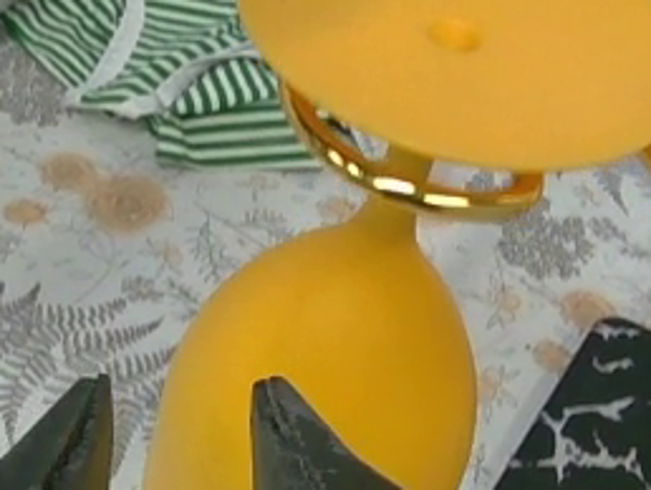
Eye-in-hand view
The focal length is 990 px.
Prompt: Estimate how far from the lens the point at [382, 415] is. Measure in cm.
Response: ~21.3 centimetres

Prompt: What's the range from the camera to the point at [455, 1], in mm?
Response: ~174 millimetres

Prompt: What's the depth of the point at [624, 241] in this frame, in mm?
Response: ~577 millimetres

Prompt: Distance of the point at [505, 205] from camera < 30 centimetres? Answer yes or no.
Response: yes

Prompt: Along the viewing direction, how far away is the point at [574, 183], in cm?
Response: ~60.3 centimetres

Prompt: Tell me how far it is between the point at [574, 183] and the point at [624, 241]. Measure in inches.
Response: ~1.9 inches

